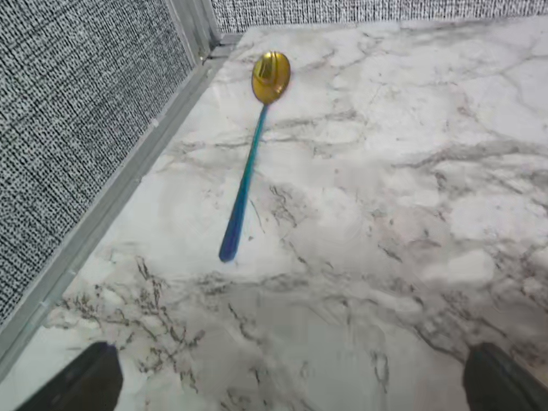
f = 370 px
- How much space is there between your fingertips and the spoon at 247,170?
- 18 cm
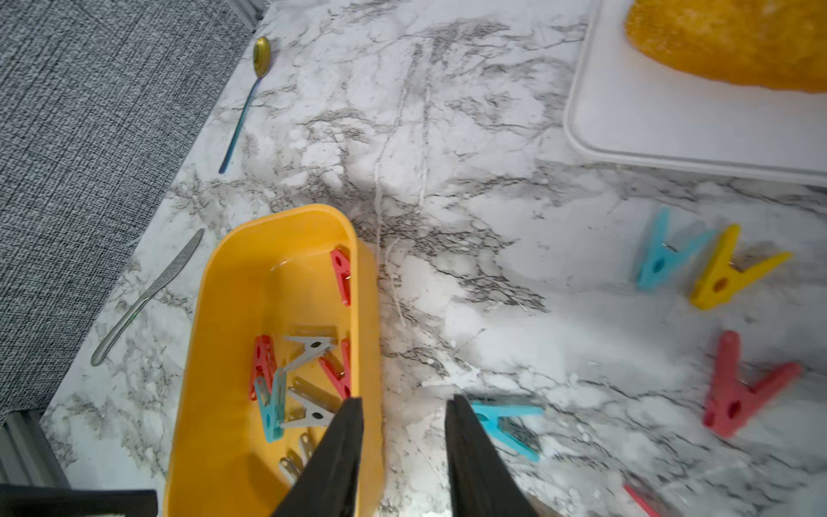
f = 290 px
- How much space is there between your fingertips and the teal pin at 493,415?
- 14 cm
